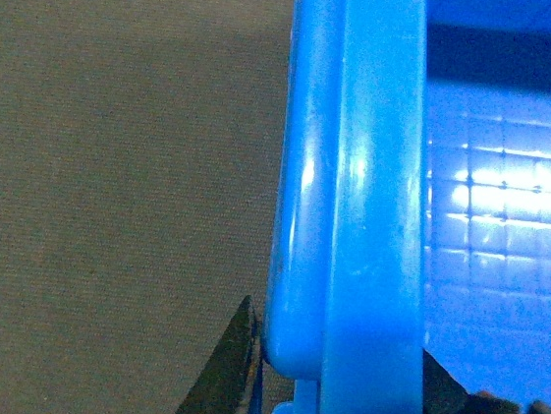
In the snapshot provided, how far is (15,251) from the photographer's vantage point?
22.2 centimetres

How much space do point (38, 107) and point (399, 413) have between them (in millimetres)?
268

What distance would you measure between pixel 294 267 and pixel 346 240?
0.011m

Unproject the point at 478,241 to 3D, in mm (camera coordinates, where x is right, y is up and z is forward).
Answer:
(117, -20, 230)

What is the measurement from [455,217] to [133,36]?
233mm

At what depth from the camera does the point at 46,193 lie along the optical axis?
233 millimetres

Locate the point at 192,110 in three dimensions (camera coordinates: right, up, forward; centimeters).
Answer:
(-5.3, 6.1, 25.3)

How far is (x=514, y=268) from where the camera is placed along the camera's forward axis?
22.7 cm

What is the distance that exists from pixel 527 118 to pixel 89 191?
10.74 inches

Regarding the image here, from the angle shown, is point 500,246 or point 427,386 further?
point 500,246

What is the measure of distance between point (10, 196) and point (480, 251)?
276 millimetres

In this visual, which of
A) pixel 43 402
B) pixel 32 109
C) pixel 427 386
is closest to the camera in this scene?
pixel 427 386

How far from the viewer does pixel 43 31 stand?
0.262 m

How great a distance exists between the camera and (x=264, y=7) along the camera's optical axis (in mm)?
275

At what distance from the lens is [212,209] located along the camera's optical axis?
235mm

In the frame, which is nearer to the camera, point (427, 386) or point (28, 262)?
point (427, 386)

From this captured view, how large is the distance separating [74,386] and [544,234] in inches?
10.92

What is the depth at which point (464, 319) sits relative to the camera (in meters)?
0.218

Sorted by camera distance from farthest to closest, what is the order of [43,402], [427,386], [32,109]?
[32,109] > [43,402] > [427,386]

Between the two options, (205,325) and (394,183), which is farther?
(205,325)

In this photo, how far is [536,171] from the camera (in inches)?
9.58

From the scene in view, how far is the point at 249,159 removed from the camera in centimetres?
24.3

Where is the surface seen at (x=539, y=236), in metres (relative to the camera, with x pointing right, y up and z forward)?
(0.155, -0.017, 0.233)
